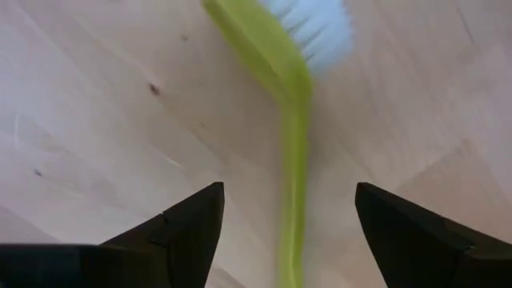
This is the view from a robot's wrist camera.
Aiming the tool tip at the yellow-green brush at (289, 35) without moving forward requires 0.2cm to the right and 6.2cm up.
For the fingertips to be even with the yellow-green brush at (289, 35), the arm must advance 1.8cm.
